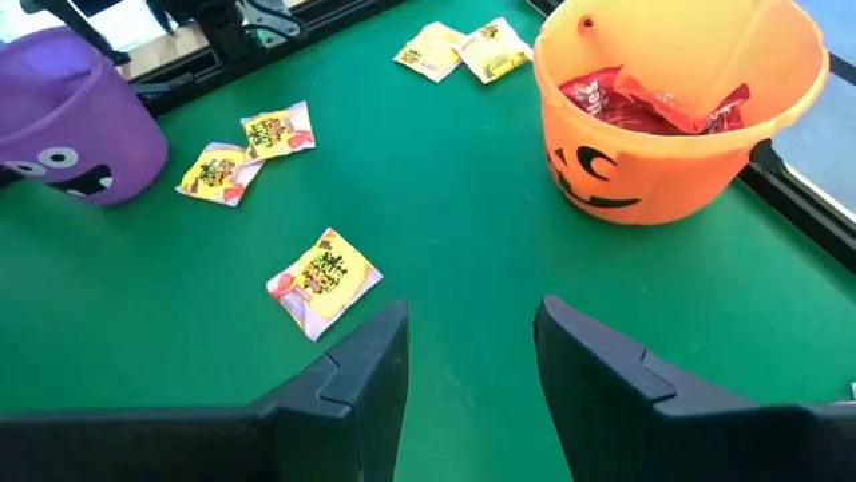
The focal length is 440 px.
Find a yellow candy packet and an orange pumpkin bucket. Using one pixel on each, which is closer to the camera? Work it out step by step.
Yellow candy packet: pixel (325, 281), depth: about 39.4 cm
Orange pumpkin bucket: pixel (702, 46), depth: about 34.8 cm
Compare the depths: 34.8 < 39.4
Answer: orange pumpkin bucket
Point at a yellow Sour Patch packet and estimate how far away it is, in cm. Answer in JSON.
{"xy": [430, 55], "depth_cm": 52.9}
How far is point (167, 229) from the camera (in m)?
0.46
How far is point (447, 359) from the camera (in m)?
0.35
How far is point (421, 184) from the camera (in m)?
0.44
